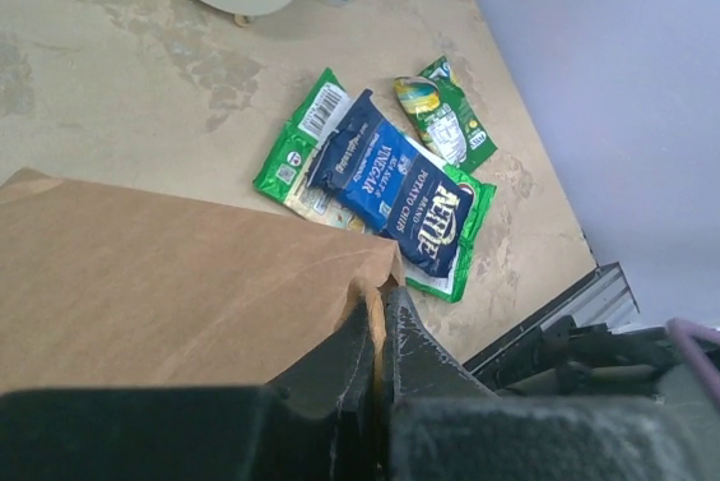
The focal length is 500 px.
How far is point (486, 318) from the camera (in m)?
0.687
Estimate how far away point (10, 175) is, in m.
0.412
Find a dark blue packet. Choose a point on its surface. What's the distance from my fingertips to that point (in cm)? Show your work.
Where the fingertips would meet: pixel (386, 295), depth ≈ 14.8 cm
Dark blue packet: pixel (366, 163), depth ≈ 58.1 cm
Ahead = object depth − fingertip depth = 58.1 − 14.8 = 43.3 cm
Right of the fingertips ≈ -4.8 cm
Down from the fingertips ≈ -8.1 cm
Straight-line distance = √(ahead² + right² + down²) = √(43.3² + (-4.8)² + (-8.1)²) = 44.3 cm
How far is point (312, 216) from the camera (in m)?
0.556
